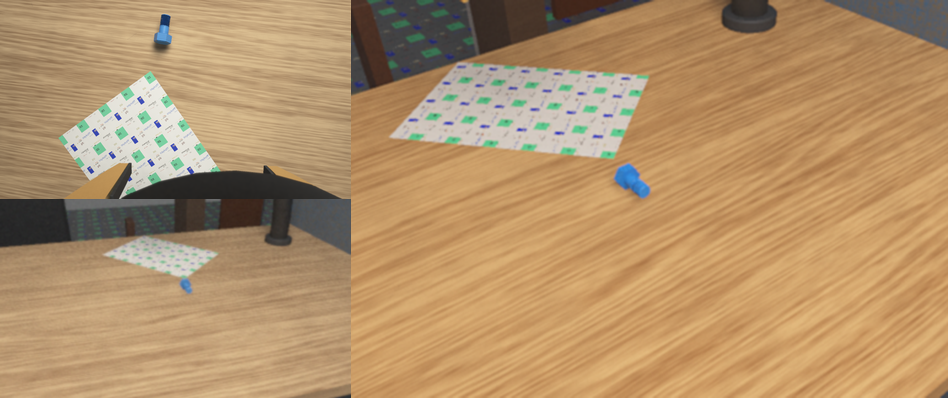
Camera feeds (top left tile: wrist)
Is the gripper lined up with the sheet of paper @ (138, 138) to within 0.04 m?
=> no
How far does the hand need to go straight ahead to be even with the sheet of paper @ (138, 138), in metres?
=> 0.211 m
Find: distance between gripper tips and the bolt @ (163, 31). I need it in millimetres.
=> 236 mm
